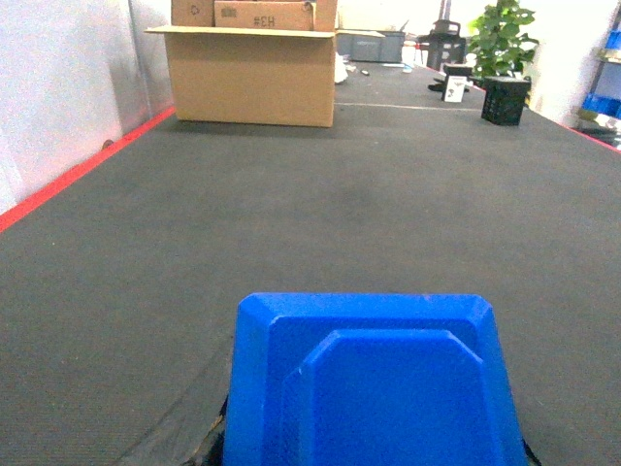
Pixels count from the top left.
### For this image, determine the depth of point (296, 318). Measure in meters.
~0.066 metres

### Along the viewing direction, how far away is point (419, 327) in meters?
~0.067 metres

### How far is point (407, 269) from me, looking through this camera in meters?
~0.522 metres

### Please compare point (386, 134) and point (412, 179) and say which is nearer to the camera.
point (412, 179)

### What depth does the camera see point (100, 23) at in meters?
~0.907 metres

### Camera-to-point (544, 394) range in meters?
~0.353 metres

